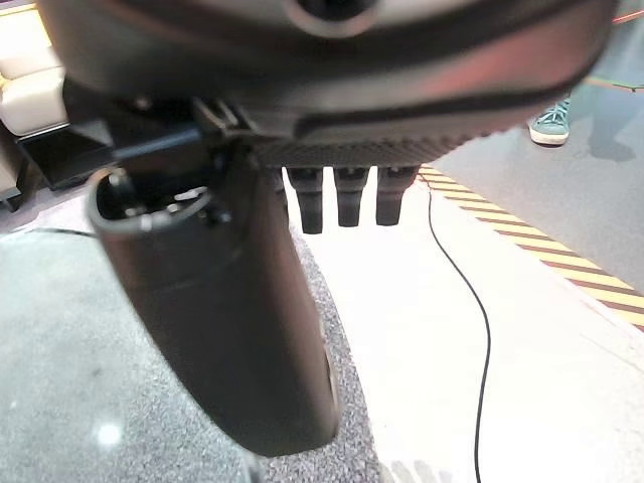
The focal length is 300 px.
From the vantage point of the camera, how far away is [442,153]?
7.1 centimetres

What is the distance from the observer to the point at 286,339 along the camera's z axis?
0.06 meters

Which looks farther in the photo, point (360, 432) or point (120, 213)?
point (360, 432)

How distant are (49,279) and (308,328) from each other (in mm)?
886

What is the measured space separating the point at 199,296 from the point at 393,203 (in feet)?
0.34

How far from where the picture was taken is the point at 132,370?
494mm

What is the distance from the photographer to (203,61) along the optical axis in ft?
0.14

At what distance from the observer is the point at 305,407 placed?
7.4 cm

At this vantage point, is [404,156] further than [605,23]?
Yes

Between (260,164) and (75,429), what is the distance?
0.57 metres

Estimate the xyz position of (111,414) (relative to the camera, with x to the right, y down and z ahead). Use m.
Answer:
(-0.302, 0.237, 0.445)

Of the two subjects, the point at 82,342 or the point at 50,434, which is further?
the point at 82,342

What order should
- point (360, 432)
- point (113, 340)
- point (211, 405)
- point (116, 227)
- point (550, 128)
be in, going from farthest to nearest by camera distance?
point (550, 128), point (113, 340), point (360, 432), point (211, 405), point (116, 227)

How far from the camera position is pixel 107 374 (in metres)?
0.49

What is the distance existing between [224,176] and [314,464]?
0.38m

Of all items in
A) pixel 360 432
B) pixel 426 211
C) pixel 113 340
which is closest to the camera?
pixel 360 432

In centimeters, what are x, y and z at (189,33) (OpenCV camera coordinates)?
(-1.7, -2.9, 4.1)

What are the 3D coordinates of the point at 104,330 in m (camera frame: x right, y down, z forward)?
(-0.397, 0.147, 0.565)

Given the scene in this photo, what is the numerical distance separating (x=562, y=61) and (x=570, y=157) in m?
1.13

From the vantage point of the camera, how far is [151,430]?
0.42 meters

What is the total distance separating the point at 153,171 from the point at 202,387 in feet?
0.14

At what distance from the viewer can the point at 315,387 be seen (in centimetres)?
7.5

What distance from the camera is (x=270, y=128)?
0.05 m
